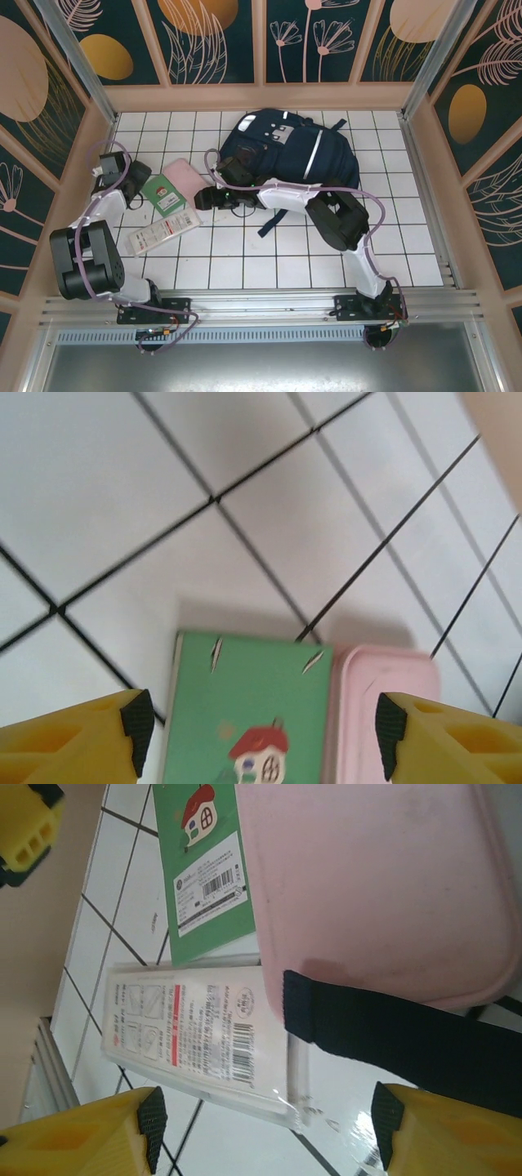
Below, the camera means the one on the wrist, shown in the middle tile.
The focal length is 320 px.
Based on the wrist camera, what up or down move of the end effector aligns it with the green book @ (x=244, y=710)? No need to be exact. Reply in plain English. In the gripper frame, the vertical correction needed to align with the green book @ (x=244, y=710) is 2 in down.
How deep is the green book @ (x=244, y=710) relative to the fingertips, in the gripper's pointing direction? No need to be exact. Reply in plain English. To be level with the green book @ (x=244, y=710), the gripper must still advance 2 in.
